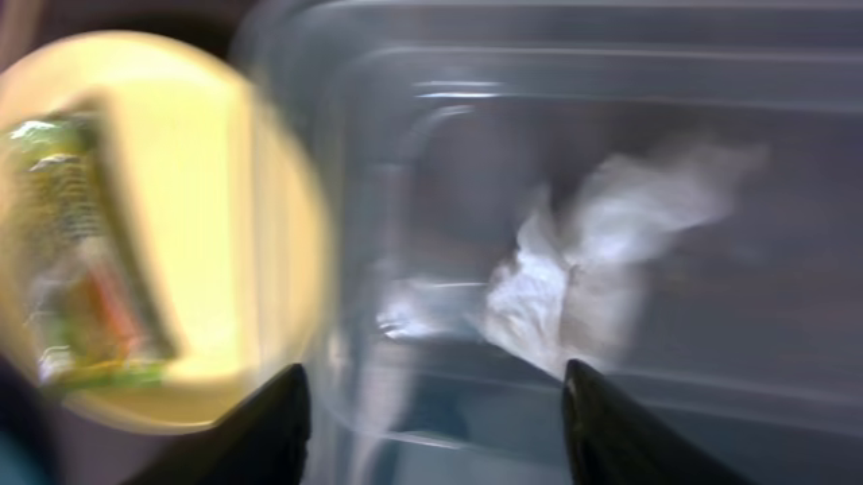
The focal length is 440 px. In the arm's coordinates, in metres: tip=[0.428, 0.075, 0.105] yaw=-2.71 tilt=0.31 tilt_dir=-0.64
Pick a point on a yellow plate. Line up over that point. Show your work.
Yellow plate: at (171, 99)
Spot straight below the gripper: (465, 279)
Error right in the image ≈ -0.143 m
Error up in the image ≈ 0.084 m
Image right, in the arm's axes = (cos(yaw), sin(yaw)) = (cos(-2.71), sin(-2.71)) = (-0.908, -0.418)
Image up, in the arm's axes = (-sin(yaw), cos(yaw)) = (0.418, -0.908)
Move = error right * image right + error up * image up = -0.143 * (-0.908, -0.418) + 0.084 * (0.418, -0.908) = (0.165, -0.016) m
New position = tip + move = (0.428, 0.075) + (0.165, -0.016) = (0.593, 0.059) m
Length of the move = sqrt(0.165^2 + (-0.016)^2) = 0.166 m
Already lined up (within 0.02 m)? 0.166 >= 0.02, so no
